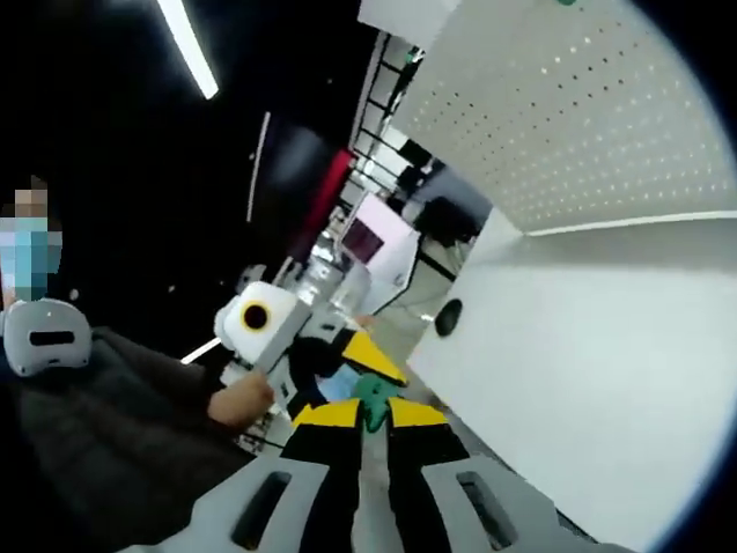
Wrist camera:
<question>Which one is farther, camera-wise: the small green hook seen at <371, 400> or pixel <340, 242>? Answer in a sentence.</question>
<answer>For the small green hook seen at <371, 400> versus pixel <340, 242>, the deeper object is pixel <340, 242>.</answer>
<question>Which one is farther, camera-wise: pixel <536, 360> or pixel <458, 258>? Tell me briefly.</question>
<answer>For pixel <536, 360> versus pixel <458, 258>, the deeper object is pixel <458, 258>.</answer>
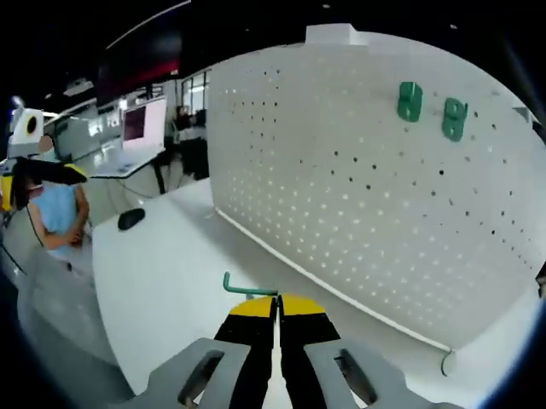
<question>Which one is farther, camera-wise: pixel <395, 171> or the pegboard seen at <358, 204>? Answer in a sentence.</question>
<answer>For pixel <395, 171> versus the pegboard seen at <358, 204>, the deeper object is the pegboard seen at <358, 204>.</answer>
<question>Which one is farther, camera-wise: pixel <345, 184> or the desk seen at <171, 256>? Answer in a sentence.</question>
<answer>For pixel <345, 184> versus the desk seen at <171, 256>, the deeper object is the desk seen at <171, 256>.</answer>
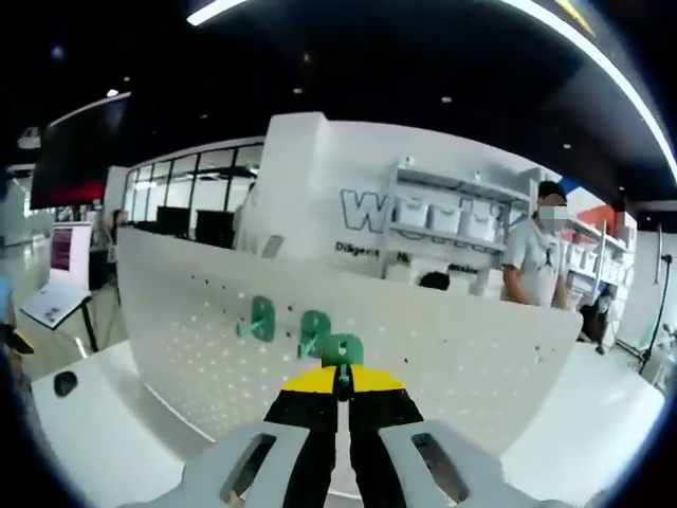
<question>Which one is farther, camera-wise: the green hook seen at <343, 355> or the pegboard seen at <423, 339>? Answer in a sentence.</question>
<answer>For the green hook seen at <343, 355> versus the pegboard seen at <423, 339>, the deeper object is the pegboard.</answer>
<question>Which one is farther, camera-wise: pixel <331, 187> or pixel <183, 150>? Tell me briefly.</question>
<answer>For pixel <331, 187> versus pixel <183, 150>, the deeper object is pixel <183, 150>.</answer>
